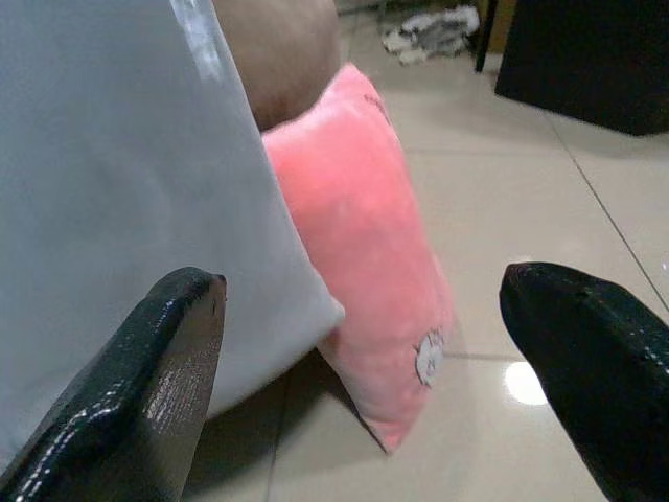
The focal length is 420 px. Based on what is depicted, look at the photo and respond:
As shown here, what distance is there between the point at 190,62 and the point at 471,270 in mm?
579

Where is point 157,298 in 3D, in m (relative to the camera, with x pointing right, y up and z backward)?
(-0.032, -0.009, -0.077)

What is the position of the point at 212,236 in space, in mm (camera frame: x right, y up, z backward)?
(-75, 7, -260)

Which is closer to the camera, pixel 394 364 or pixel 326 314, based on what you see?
pixel 326 314

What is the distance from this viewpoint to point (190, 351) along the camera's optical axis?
0.077m

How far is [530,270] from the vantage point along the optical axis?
0.091 meters

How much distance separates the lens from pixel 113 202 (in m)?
0.221

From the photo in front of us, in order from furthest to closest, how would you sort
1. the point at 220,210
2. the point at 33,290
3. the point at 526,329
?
the point at 220,210 → the point at 33,290 → the point at 526,329

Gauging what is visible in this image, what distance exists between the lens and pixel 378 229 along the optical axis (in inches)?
15.75

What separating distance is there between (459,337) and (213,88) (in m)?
0.487

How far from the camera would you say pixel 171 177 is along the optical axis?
236 mm

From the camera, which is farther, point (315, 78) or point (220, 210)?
point (315, 78)

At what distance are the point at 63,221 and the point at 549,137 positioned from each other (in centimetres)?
105.4

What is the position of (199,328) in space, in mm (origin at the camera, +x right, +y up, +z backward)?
(-26, -16, -82)

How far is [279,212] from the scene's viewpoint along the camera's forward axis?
296 millimetres

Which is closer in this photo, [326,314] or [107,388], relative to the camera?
[107,388]

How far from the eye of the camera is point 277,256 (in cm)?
30.0

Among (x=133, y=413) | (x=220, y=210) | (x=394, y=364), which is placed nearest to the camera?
(x=133, y=413)

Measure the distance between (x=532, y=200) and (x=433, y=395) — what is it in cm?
48.8

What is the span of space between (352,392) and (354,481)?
0.103m

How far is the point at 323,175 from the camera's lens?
36.1cm

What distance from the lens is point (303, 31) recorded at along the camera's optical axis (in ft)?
1.547
